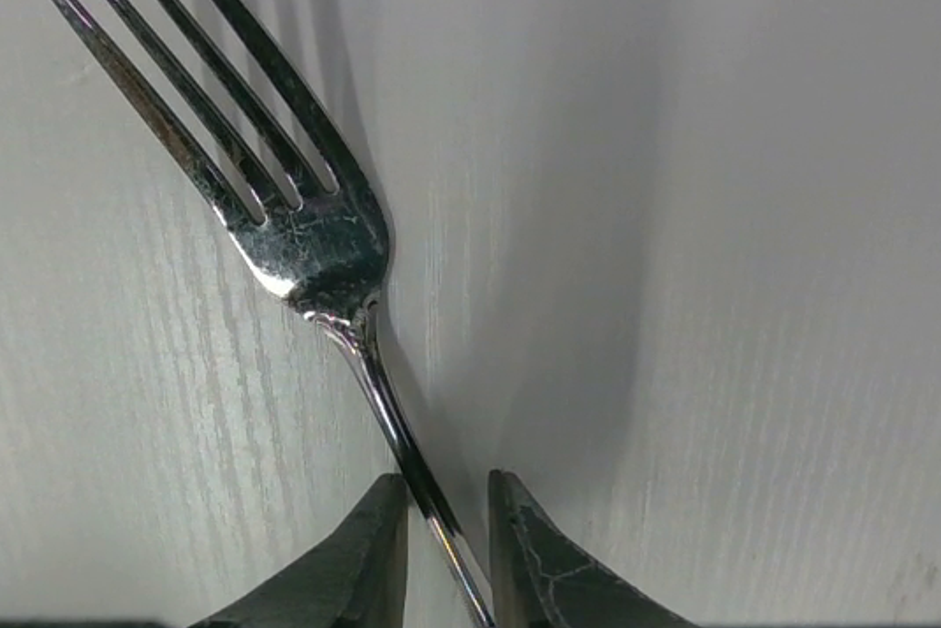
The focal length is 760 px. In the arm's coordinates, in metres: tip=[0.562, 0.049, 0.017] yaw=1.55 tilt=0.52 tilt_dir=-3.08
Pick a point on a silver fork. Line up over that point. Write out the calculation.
Silver fork: pixel (310, 234)
Spot straight below the gripper: (446, 480)
Gap right in the picture ≈ -0.023 m
Gap up in the picture ≈ 0.049 m
Picture right, in the arm's axes = (cos(yaw), sin(yaw)) = (cos(1.55), sin(1.55)) = (0.021, 1.000)
Picture up, in the arm's axes = (-sin(yaw), cos(yaw)) = (-1.000, 0.021)
Move = gap right × picture right + gap up × picture up = -0.023 × (0.021, 1.000) + 0.049 × (-1.000, 0.021) = (-0.049, -0.022) m
Target = tip + move = (0.562, 0.049) + (-0.049, -0.022) = (0.513, 0.027) m
Length of the move = √((-0.049)² + (-0.022)²) = 0.054 m
Lined up before the move (within 0.02 m)? 0.054 ≥ 0.02, so no
